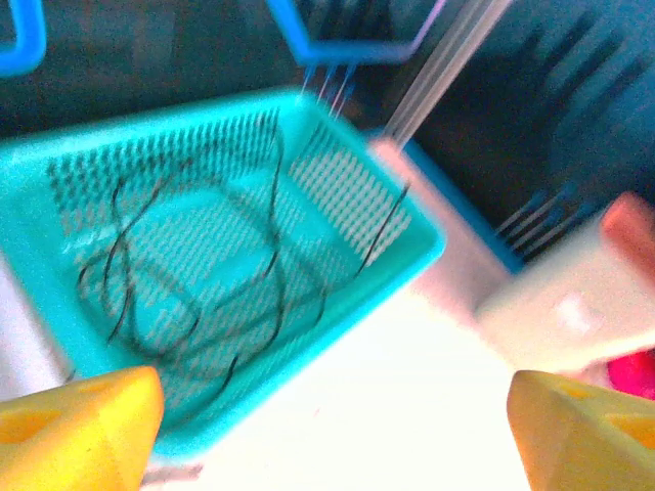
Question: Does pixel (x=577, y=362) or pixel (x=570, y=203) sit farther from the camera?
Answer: pixel (x=570, y=203)

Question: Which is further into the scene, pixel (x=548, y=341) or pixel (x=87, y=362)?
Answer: pixel (x=548, y=341)

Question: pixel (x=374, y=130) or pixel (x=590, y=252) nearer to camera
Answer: pixel (x=590, y=252)

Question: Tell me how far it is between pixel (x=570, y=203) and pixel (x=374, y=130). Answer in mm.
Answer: approximately 334 millimeters

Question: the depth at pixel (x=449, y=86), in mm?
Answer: approximately 652 millimeters

